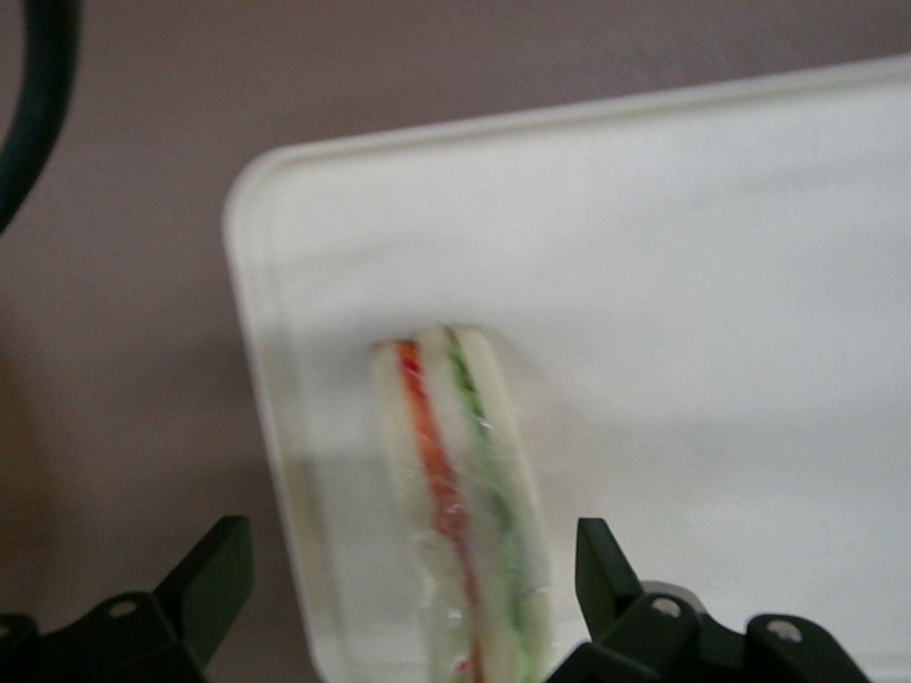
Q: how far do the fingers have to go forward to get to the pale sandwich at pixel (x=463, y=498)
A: 2.6 cm
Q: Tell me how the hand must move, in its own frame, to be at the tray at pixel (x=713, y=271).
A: Right by 11.4 cm, then up by 7.3 cm, then forward by 6.9 cm
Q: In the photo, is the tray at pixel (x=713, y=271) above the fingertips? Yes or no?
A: Yes
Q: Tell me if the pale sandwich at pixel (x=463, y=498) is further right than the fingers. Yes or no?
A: Yes
